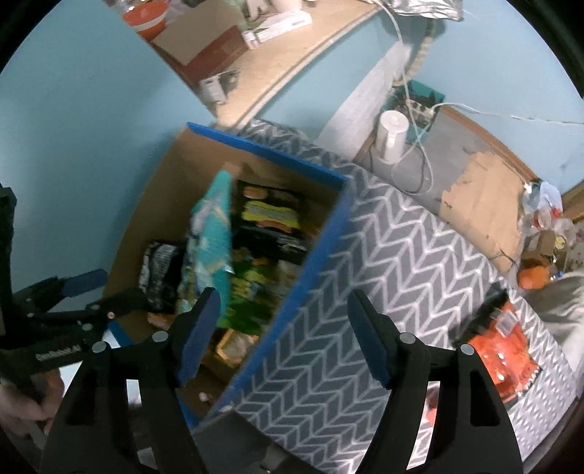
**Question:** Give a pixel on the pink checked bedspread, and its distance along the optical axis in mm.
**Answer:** I can't find the pink checked bedspread in this picture.

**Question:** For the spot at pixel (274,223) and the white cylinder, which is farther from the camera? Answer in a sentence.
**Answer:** The white cylinder is deeper.

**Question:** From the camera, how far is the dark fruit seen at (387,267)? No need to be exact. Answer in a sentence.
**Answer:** I can't answer that: there isn't a dark fruit in the photo.

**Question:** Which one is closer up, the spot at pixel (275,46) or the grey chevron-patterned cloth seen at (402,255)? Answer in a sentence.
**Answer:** The grey chevron-patterned cloth seen at (402,255) is closer to the camera.

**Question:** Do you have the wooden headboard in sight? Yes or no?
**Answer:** No.

